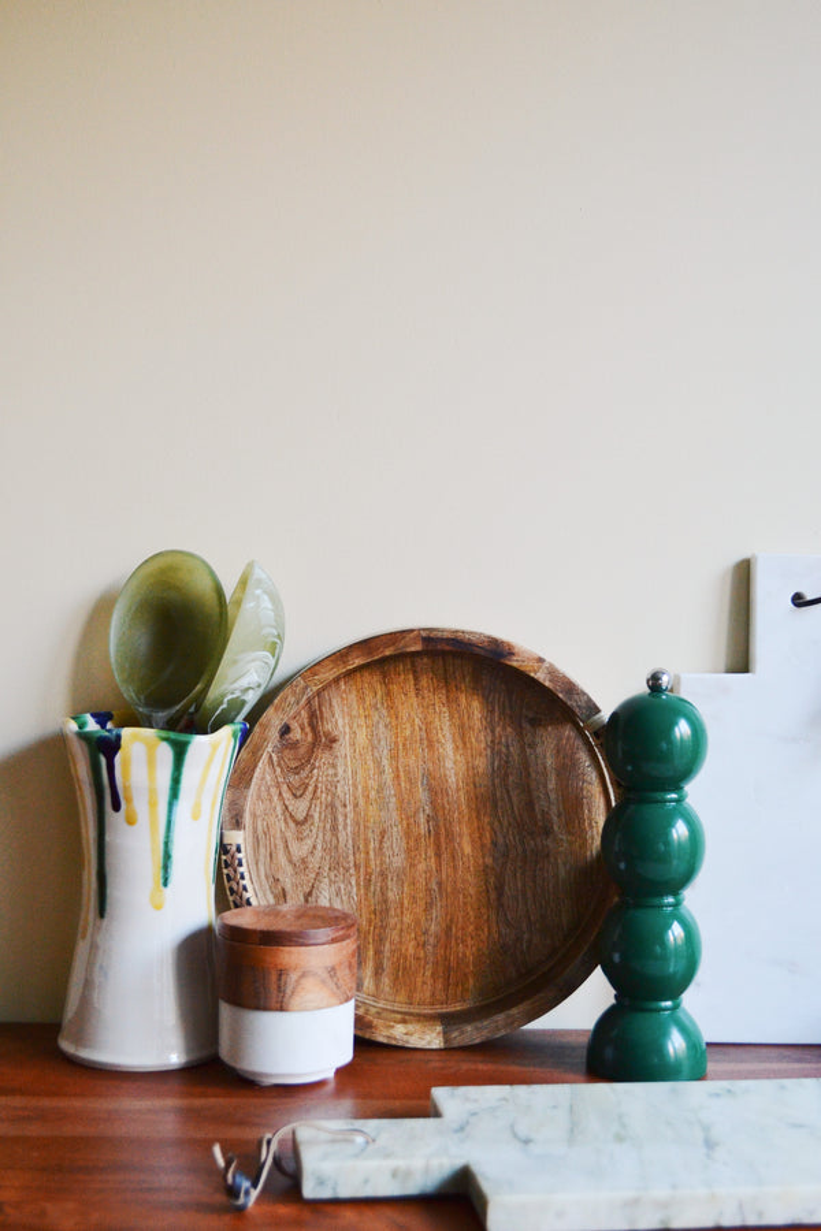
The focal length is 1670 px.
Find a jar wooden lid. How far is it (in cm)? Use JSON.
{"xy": [286, 925], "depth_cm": 97.0}
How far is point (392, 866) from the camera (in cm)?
106.8
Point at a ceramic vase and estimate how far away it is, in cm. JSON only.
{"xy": [147, 893], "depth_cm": 99.0}
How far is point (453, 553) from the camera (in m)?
1.098
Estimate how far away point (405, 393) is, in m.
1.100
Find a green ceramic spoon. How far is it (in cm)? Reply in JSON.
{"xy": [167, 636], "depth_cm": 105.1}
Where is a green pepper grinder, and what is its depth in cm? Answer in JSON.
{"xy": [653, 892], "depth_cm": 97.9}
